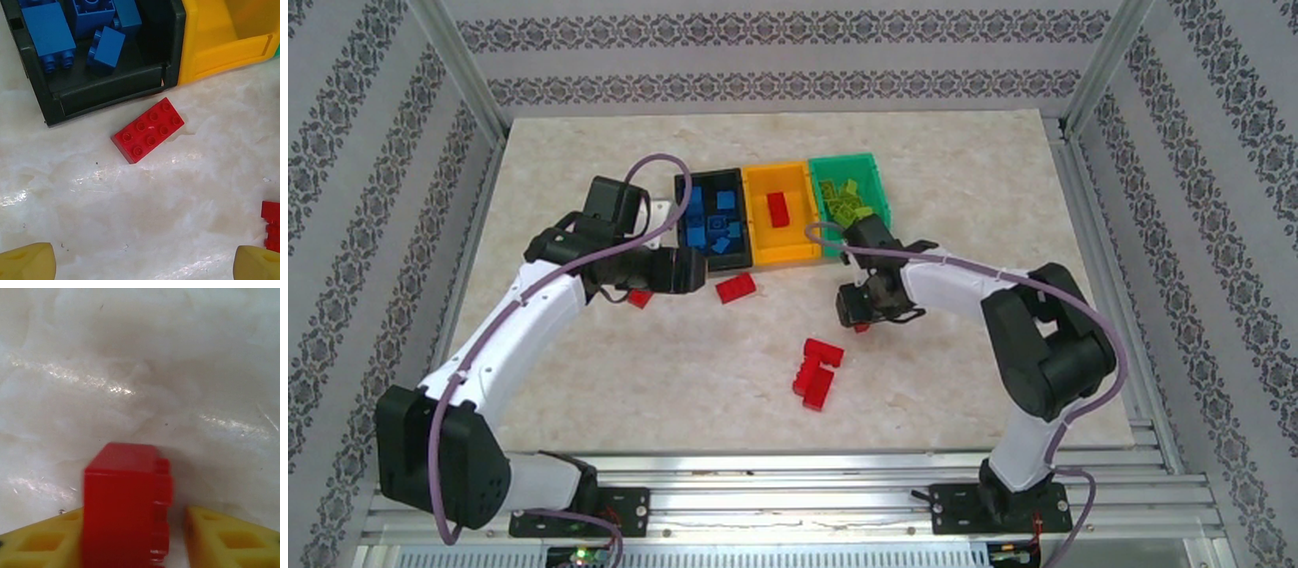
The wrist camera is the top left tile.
Between the flat brick near (148, 129) and the orange-yellow bin near (220, 49), my fingertips are closest to the flat brick.
Along the tool axis, the black bin near (107, 86) sits beyond the tool tip by 0.15 m.
To point right at the black bin near (107, 86), I need to shift 0.03 m left and 0.03 m up.
